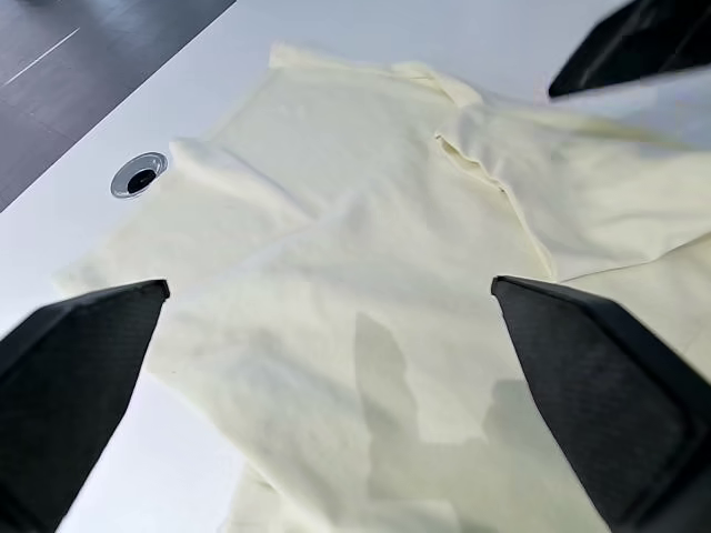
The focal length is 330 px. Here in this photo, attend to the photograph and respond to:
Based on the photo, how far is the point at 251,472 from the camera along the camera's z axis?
0.177m

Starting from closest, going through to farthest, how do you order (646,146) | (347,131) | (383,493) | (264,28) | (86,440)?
(86,440) → (383,493) → (646,146) → (347,131) → (264,28)

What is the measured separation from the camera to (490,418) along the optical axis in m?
0.160

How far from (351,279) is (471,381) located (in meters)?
0.093

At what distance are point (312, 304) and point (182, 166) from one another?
8.66 inches

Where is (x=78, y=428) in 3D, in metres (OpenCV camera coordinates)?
(-0.054, 0.028, 0.065)

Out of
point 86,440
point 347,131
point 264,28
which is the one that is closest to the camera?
point 86,440

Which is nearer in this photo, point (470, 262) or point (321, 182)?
point (470, 262)

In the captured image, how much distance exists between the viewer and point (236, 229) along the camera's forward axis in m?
0.271

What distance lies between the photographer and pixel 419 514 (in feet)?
0.492

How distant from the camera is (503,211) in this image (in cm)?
21.6

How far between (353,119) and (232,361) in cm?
23.3

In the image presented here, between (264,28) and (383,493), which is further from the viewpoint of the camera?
(264,28)

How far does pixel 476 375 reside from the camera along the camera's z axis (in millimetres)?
171

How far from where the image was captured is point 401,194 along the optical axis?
24.5cm

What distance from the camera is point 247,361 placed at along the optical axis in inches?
8.10

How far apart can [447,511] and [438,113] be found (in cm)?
27.9

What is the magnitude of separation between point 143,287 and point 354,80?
1.067 feet

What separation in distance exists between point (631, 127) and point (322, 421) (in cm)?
27.2

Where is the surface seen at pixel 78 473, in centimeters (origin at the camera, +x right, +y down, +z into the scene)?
(-5.4, 3.7, 6.5)

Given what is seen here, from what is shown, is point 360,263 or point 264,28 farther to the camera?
point 264,28

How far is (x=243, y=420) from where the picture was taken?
0.614 ft

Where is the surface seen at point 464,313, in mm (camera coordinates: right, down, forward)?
(62, 18, 188)
